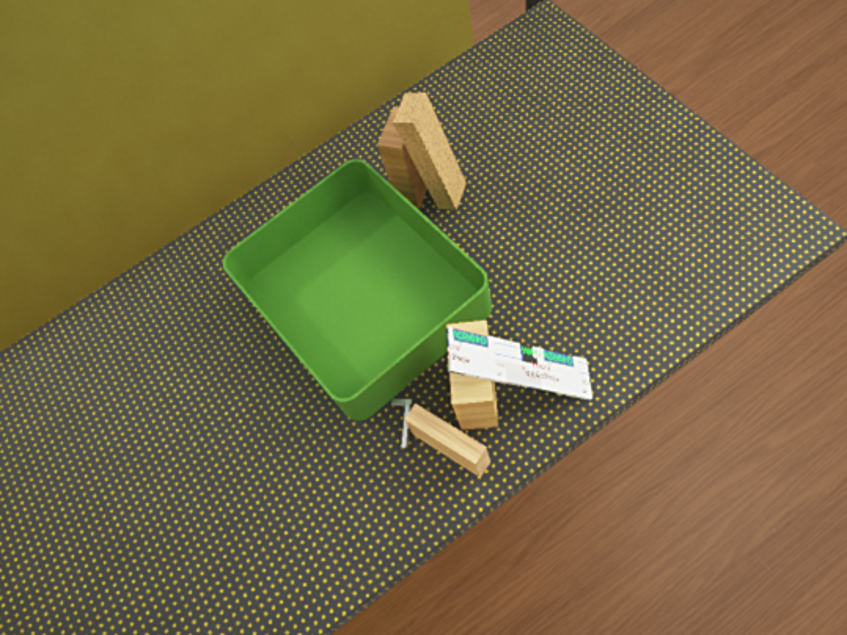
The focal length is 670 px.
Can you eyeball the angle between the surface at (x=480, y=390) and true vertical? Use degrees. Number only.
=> 90
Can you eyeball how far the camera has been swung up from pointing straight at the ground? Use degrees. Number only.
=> 28
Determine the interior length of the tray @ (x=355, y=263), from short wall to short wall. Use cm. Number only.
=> 26.5
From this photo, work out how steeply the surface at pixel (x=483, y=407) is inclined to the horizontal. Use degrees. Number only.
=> 89
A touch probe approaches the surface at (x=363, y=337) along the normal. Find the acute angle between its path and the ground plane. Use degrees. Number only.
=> 90
